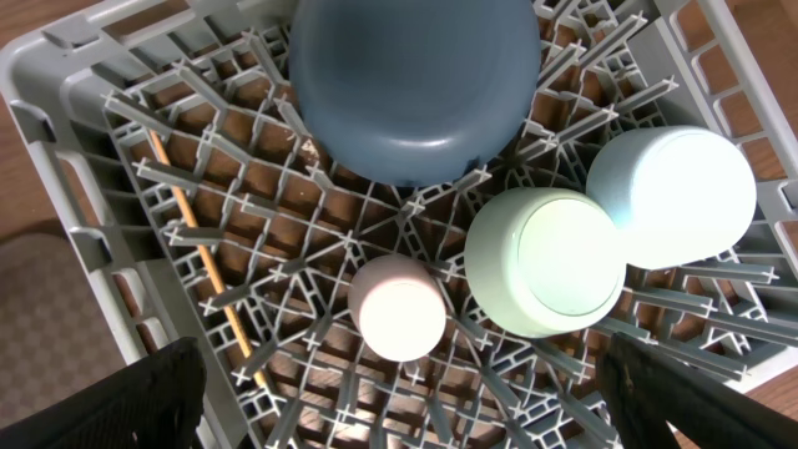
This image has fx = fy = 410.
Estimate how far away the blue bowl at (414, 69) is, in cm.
29.9
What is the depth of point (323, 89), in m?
0.283
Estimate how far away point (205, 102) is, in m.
0.363
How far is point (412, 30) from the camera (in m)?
0.279
